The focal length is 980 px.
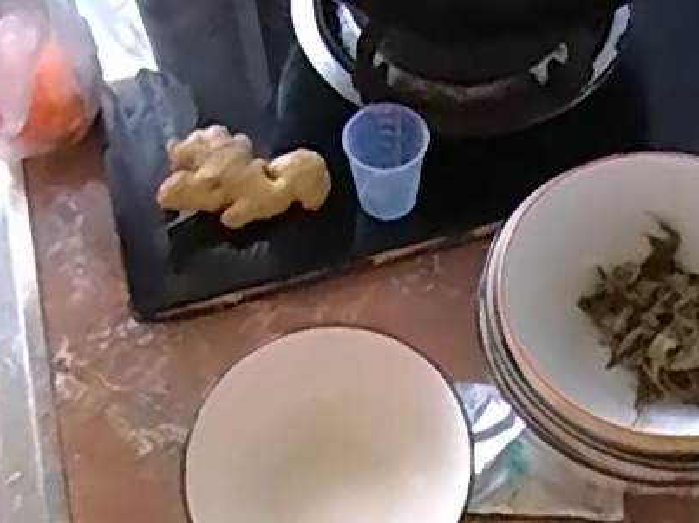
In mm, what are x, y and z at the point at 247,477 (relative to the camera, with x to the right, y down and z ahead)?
(-48, 102, 464)

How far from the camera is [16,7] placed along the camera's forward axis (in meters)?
0.467

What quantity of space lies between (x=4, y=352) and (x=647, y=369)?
1.076 ft

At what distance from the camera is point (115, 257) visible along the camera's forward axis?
55.4cm

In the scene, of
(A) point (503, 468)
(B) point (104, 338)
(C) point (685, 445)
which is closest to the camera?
(C) point (685, 445)

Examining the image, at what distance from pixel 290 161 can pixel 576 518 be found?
0.790 ft

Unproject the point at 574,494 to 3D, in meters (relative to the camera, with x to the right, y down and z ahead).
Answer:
(0.109, 0.113, 0.470)

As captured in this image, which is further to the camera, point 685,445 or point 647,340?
point 647,340

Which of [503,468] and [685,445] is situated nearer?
[685,445]

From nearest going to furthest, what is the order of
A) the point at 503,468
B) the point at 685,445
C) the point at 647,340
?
1. the point at 685,445
2. the point at 647,340
3. the point at 503,468

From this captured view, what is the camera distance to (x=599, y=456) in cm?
39.8

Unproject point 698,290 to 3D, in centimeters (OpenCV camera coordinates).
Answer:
(16.0, 1.3, 44.2)

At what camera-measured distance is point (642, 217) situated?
46.3 centimetres

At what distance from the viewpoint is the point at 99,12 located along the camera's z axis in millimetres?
2356

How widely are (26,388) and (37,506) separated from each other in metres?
0.062

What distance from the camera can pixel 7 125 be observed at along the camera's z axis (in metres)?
0.543

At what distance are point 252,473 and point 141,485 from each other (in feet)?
0.215

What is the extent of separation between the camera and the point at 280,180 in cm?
53.8

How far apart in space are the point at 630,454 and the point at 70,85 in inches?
14.13

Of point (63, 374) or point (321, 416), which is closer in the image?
point (321, 416)

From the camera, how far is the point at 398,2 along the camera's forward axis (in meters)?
0.523

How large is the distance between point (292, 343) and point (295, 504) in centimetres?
8.2

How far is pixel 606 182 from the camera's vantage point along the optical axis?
0.442 metres
